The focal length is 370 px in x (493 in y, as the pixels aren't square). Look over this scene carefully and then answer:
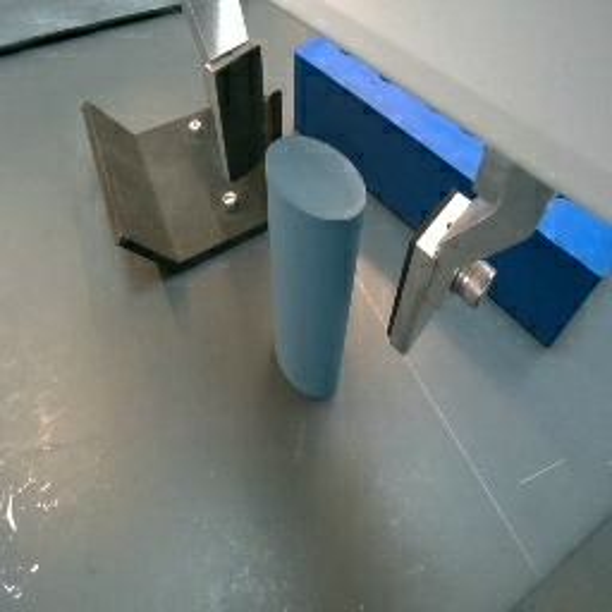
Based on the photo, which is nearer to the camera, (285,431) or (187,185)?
(285,431)

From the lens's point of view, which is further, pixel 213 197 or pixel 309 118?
pixel 309 118

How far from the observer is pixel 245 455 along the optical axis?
0.190m

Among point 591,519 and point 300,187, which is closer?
point 300,187

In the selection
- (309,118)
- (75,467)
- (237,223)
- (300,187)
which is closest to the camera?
(300,187)

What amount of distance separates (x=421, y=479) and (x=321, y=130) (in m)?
0.206

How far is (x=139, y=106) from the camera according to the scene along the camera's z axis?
333 millimetres

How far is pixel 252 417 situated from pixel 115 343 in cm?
9.1

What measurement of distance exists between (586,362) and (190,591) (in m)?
0.234

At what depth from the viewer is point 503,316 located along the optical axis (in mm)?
231

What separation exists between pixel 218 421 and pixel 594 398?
208 millimetres

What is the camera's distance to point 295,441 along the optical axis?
194 mm

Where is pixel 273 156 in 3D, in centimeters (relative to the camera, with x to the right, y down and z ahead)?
(-1.0, -4.2, 14.0)

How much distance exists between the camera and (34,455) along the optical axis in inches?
7.45

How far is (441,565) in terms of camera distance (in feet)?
0.551

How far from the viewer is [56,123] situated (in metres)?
0.321

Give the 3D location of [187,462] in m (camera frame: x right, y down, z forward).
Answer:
(-0.056, 0.060, 0.188)

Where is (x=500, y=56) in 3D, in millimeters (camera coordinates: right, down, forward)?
(34, -31, 61)

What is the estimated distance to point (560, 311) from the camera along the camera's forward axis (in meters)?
0.205

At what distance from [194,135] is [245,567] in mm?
241

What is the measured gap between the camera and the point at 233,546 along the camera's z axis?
171 mm

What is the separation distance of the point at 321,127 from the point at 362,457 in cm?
19.3

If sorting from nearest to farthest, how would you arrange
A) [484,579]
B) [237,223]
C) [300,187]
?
1. [300,187]
2. [484,579]
3. [237,223]
